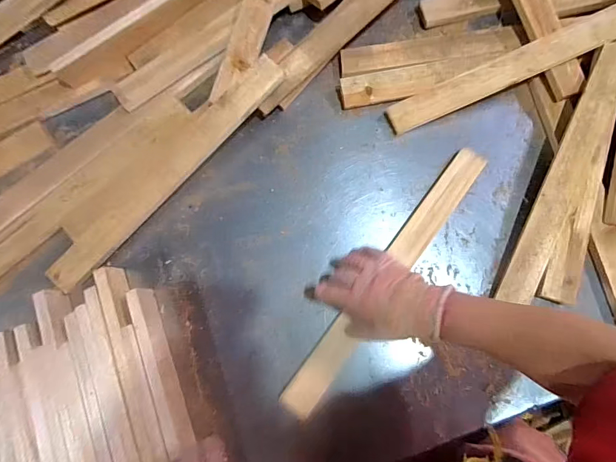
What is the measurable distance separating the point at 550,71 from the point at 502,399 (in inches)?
22.02

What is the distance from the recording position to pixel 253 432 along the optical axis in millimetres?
549

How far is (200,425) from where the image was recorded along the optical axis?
56.6 cm

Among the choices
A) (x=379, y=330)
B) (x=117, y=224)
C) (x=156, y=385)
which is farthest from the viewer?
(x=117, y=224)

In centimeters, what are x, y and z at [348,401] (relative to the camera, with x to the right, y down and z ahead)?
(6.5, 26.4, 55.4)

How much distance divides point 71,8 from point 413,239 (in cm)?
75.6

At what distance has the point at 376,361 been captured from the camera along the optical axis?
1.833 ft

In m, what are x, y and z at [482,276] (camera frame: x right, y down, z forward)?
(0.293, 0.077, 0.579)

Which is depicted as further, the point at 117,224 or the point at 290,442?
the point at 117,224

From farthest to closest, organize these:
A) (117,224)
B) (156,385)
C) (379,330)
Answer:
1. (117,224)
2. (156,385)
3. (379,330)

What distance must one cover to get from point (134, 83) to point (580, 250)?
0.811 meters

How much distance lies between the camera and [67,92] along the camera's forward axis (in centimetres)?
68.1

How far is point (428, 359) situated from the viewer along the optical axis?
21.79 inches

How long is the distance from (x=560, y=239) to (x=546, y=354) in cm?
28.5

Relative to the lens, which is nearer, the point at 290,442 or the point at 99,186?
the point at 290,442

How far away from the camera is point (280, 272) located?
0.601 m

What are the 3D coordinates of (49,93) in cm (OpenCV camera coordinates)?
(-45.6, -24.5, 69.0)

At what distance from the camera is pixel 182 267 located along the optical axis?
0.620 metres

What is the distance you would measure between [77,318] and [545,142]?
2.692 feet

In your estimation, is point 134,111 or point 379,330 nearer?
point 379,330

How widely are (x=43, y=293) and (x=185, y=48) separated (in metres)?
0.474

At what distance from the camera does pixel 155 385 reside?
543mm

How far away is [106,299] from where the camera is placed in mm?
572
